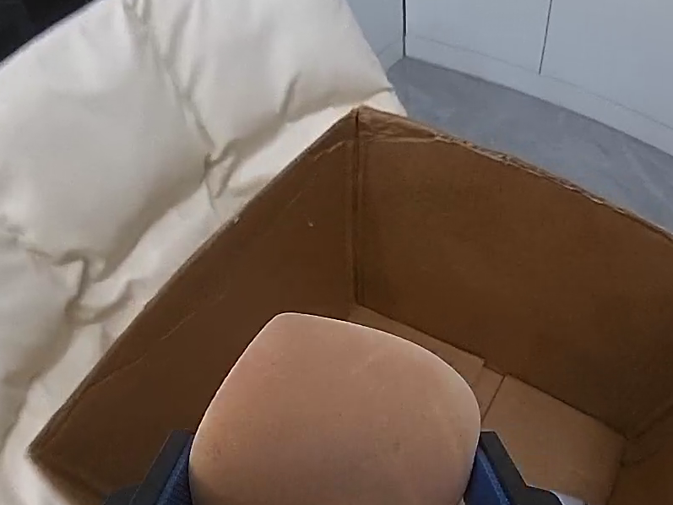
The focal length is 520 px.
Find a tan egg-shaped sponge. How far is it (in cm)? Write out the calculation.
Position in the image: (335, 442)
Edges: (205, 413), (460, 498)
Span in pixels = sqrt((460 - 205)^2 + (498 - 413)^2) = 269 px
True span ≈ 5.6 cm
Depth = focal length * true span / span in pixels = 520 * 5.6 / 269 = 10.8 cm
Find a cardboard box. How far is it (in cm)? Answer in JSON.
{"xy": [621, 358], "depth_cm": 33.9}
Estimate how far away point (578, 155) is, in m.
1.21
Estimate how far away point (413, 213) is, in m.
0.36
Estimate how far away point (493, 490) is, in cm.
9.1
